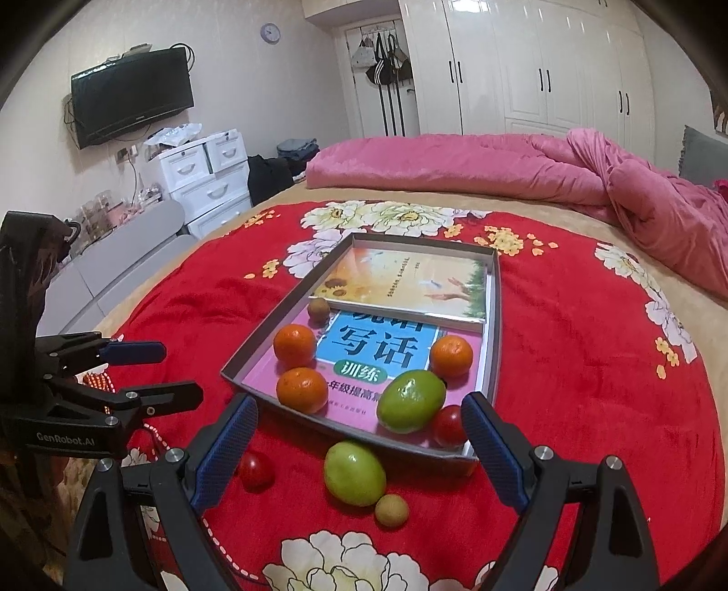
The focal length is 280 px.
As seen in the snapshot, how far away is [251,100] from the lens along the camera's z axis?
1571 millimetres

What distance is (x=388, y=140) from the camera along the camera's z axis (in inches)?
31.03

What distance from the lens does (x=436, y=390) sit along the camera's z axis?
189 mm

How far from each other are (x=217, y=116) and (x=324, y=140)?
54.39 inches

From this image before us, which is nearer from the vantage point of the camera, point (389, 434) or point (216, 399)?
point (389, 434)

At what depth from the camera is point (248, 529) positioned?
0.15 m

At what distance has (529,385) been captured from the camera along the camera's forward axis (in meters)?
0.21

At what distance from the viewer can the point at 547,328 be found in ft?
0.83

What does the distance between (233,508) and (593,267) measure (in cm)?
52.0

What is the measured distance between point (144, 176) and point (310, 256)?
1.38 metres

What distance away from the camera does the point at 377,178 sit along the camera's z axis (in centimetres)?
70.9

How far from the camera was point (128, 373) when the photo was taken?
0.889ft

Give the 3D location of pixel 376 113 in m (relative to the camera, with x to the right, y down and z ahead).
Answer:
(0.178, -2.443, 2.678)

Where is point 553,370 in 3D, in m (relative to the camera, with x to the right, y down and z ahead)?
(0.181, 0.049, 0.214)

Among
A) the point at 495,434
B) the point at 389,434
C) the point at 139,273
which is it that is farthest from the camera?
the point at 139,273

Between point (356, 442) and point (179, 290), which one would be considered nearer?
point (356, 442)

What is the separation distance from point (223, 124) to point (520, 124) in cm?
239.7

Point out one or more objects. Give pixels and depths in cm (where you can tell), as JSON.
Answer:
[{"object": "green fruit", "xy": [411, 401], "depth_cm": 18.3}, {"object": "glossy wardrobe doors", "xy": [546, 82]}]
